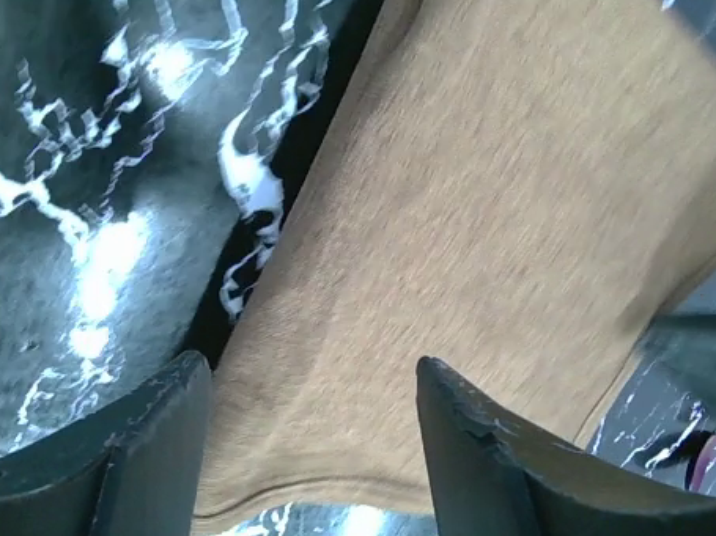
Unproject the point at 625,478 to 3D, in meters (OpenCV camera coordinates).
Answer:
(0.034, 0.027, 0.078)

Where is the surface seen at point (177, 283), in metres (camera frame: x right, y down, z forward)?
(-0.059, 0.005, 0.198)

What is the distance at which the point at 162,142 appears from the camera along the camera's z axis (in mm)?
178

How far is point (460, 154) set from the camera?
8.87 inches

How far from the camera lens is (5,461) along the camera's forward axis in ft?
0.25

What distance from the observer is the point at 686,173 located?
0.29 metres

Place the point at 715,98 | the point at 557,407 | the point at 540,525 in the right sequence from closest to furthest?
the point at 540,525 → the point at 715,98 → the point at 557,407

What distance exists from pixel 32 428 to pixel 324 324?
105 mm

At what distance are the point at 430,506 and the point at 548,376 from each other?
0.09 metres

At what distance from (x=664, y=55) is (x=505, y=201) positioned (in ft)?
0.30

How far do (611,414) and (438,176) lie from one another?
217 mm

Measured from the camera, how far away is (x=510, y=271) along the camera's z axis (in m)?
0.27

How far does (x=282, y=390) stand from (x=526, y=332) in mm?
124

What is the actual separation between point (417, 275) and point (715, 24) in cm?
16.7

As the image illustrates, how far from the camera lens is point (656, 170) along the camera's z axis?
0.28 metres

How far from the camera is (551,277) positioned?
0.919 ft

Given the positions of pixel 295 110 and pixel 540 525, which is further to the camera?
pixel 295 110

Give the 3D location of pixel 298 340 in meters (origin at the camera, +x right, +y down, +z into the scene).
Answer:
(-0.022, 0.026, 0.220)

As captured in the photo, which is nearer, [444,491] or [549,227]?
[444,491]

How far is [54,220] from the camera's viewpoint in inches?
6.77

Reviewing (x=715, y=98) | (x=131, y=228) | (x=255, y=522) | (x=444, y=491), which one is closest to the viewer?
(x=444, y=491)

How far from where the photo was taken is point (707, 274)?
338 mm

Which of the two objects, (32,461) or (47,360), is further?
(47,360)
